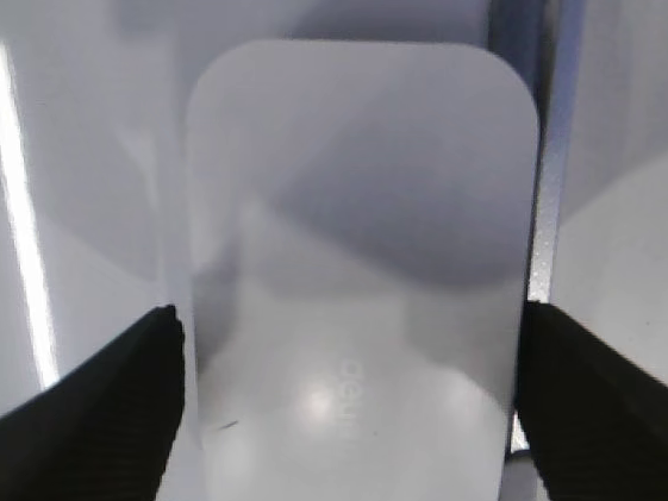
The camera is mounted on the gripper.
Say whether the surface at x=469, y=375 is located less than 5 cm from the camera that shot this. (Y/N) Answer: N
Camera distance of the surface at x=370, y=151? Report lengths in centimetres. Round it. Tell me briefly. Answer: The surface at x=370, y=151 lies at roughly 10 cm from the camera.
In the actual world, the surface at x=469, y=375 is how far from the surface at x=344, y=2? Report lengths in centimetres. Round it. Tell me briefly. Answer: A string stretched from the surface at x=469, y=375 to the surface at x=344, y=2 would measure 8 cm.
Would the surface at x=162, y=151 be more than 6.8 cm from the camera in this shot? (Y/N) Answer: Y
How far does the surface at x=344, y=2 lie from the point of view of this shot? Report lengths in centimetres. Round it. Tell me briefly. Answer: From the viewpoint of this photo, the surface at x=344, y=2 is 13 cm away.
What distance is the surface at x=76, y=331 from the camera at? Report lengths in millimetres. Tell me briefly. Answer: The surface at x=76, y=331 has a depth from the camera of 165 mm.
